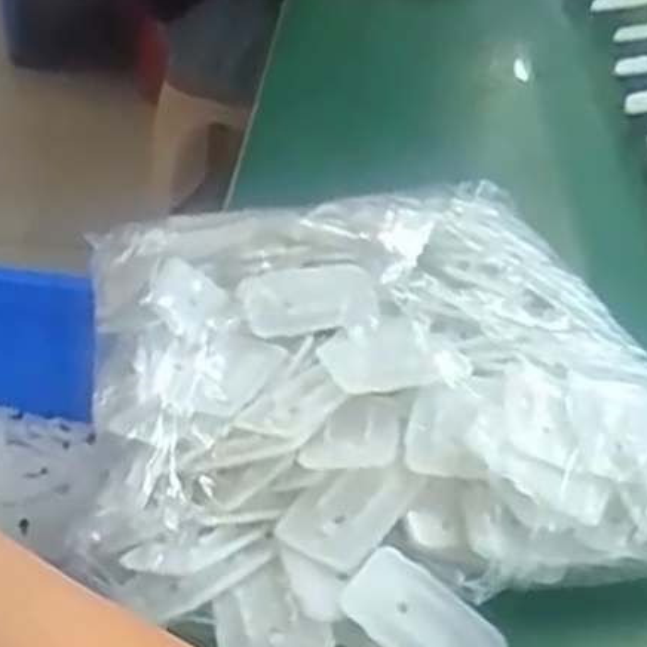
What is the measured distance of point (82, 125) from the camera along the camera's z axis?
2.297 m

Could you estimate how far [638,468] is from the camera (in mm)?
461

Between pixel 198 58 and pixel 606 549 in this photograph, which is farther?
pixel 198 58

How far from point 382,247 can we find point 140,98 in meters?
1.736

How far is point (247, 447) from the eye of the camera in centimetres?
48.6

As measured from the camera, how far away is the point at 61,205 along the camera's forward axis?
2.315m

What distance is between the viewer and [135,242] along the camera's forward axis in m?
0.621

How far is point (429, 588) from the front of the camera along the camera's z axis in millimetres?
440

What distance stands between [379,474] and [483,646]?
8.7 centimetres

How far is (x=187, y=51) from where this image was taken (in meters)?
1.565

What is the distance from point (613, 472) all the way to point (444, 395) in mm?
82

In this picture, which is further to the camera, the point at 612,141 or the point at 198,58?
the point at 198,58

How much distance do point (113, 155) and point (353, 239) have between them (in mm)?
1738

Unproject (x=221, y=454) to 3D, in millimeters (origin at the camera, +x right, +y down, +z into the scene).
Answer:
(-45, 60, 488)

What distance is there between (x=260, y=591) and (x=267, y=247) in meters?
0.215

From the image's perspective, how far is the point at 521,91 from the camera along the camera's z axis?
3.390 feet

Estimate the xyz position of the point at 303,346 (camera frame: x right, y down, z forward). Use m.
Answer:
(-0.010, 0.013, 0.553)

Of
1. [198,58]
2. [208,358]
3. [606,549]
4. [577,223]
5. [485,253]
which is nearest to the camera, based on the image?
[606,549]

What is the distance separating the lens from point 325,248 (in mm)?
603

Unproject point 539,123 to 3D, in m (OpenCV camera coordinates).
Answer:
(0.200, -0.181, 1.016)

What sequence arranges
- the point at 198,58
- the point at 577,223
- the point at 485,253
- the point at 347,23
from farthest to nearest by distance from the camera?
the point at 198,58 → the point at 347,23 → the point at 577,223 → the point at 485,253

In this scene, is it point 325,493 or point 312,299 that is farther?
point 312,299

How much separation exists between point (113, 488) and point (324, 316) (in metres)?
0.140
